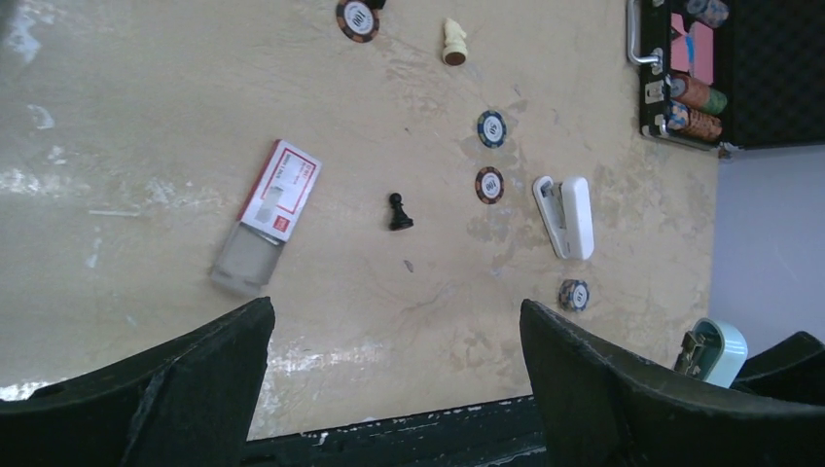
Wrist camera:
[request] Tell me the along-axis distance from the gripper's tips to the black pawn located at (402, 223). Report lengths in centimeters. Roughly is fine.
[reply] 17 centimeters.
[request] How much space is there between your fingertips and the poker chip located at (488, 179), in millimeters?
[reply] 316 millimeters.
